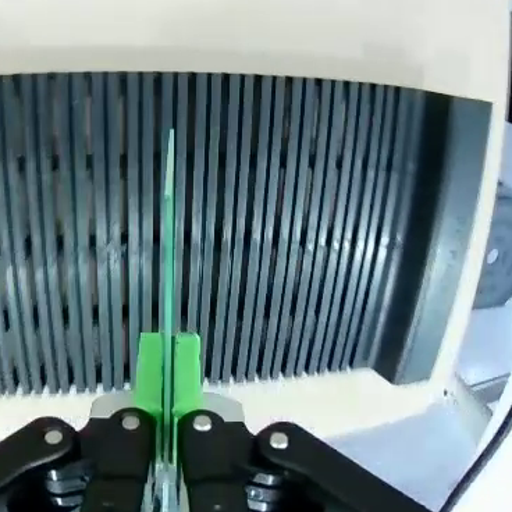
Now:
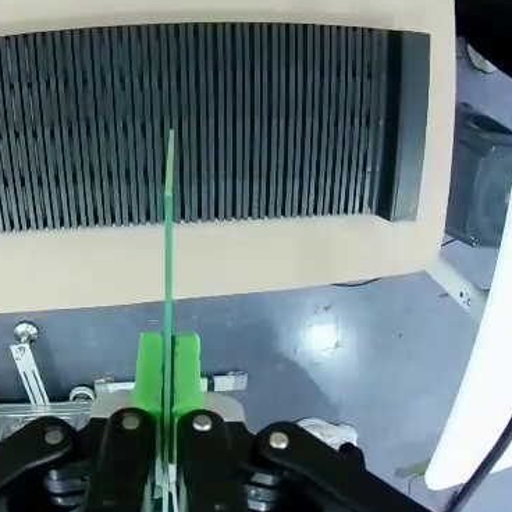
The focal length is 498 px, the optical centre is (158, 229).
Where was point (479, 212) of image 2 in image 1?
hidden
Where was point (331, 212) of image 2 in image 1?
[309, 367]
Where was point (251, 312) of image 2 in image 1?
hidden
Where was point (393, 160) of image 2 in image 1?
[411, 297]
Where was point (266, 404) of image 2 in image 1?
hidden
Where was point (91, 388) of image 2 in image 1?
hidden
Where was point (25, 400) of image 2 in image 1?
out of view
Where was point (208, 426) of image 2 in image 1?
on the gripper
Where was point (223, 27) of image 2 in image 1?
[144, 76]
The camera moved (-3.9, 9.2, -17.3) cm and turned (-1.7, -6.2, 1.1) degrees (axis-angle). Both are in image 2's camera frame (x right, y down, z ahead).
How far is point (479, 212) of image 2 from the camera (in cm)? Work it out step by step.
Match in image 1: hidden, so can't triangulate
Estimated depth ≈ 100.1 cm
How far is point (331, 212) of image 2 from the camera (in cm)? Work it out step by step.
Match in image 1: (309, 367)
Lens distortion: too large to triangulate
Estimated depth ≈ 45.8 cm
